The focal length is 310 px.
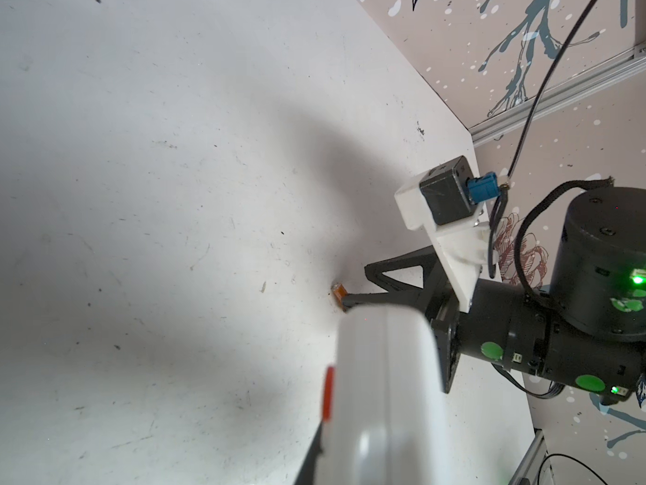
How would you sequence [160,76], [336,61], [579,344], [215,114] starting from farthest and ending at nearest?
1. [336,61]
2. [215,114]
3. [160,76]
4. [579,344]

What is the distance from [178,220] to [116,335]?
69 mm

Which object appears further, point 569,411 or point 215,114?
point 569,411

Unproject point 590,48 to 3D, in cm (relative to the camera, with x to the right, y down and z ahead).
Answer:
(58.3, -39.5, 61.0)

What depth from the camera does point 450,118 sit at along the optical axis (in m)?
0.702

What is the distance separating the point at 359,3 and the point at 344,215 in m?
0.398

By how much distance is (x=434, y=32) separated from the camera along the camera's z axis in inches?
22.98

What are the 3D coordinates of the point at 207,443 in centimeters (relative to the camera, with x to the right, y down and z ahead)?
(-6.4, 10.7, 19.0)

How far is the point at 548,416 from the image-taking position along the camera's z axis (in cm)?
65.6

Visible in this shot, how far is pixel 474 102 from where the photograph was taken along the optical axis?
2.487 feet

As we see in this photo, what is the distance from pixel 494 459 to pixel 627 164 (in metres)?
0.636

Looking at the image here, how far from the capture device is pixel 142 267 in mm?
191

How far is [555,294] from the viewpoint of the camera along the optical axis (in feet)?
0.570

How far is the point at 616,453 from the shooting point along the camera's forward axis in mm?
561

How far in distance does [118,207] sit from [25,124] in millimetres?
49

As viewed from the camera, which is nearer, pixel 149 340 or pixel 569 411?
pixel 149 340

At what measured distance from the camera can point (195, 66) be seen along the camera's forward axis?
249mm

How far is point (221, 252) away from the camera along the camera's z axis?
226 millimetres

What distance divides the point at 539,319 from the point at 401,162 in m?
0.316

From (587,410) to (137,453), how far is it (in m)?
0.831

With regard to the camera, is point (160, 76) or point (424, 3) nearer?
point (160, 76)

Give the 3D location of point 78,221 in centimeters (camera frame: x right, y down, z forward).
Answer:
(-11.9, -1.0, 17.7)

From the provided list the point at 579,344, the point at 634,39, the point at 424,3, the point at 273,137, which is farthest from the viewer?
the point at 634,39
